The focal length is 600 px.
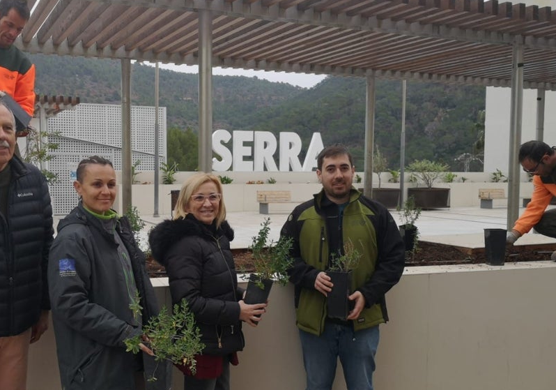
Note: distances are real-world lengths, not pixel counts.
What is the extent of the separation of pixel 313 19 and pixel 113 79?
152 ft

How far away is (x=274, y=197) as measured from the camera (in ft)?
49.5

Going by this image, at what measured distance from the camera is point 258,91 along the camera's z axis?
60.9m

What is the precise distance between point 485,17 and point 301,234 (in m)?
3.07

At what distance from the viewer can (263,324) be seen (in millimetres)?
3379

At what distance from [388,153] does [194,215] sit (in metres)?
38.2

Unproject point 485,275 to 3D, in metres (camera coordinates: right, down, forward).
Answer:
(1.35, 0.52, 4.02)

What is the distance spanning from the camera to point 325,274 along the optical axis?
10.0ft

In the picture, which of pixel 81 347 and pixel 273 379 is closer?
pixel 81 347

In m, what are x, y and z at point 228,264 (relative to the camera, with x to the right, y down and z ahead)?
(-0.24, 0.33, 2.84)

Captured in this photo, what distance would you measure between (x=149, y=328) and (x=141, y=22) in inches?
127

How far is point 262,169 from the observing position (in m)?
23.9

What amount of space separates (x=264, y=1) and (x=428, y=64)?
337cm

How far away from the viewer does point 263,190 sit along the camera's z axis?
15157mm

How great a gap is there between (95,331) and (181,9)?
2.76 meters

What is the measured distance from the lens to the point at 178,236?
9.00 feet

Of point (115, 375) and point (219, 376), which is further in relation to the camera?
point (219, 376)

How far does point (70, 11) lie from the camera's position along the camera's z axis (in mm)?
4619

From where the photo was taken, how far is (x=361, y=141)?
43600 millimetres

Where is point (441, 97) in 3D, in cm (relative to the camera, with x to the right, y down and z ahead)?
(1261, -757, 4721)

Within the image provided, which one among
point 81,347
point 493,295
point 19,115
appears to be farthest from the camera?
point 493,295

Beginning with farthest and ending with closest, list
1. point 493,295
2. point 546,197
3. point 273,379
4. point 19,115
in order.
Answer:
point 546,197
point 493,295
point 273,379
point 19,115
